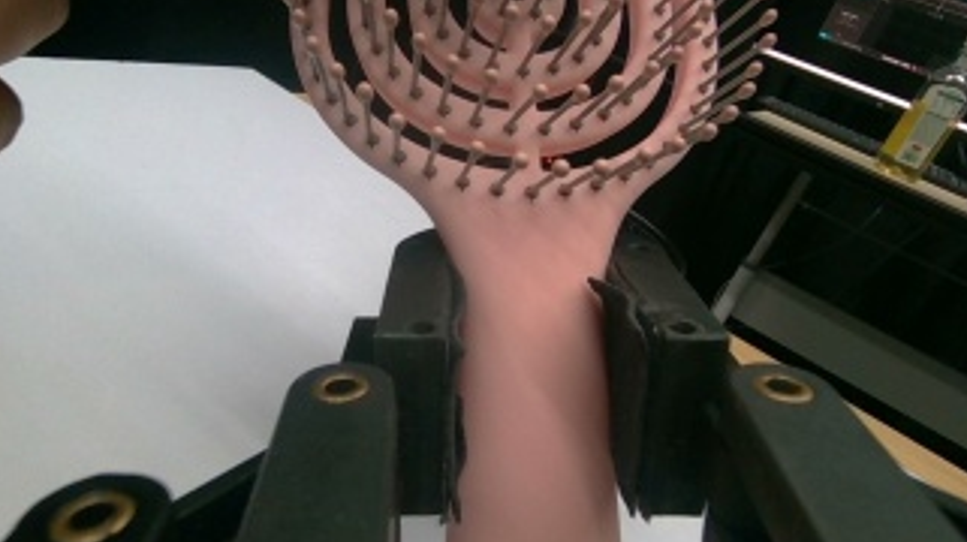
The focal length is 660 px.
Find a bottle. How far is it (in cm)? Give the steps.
Pixel: (929, 118)
Edge pixels: (919, 91), (958, 118)
Size in the image = √((958 − 919)² + (118 − 91)²) = 47 px
Actual size ≈ 7.5 cm
Distance = focal length × actual size ÷ size in the image = 660 × 7.5 ÷ 47 = 105.3 cm
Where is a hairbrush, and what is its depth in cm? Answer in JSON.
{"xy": [531, 16], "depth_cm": 9.0}
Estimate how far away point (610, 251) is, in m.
0.094
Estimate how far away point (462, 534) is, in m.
0.081
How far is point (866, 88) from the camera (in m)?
1.428
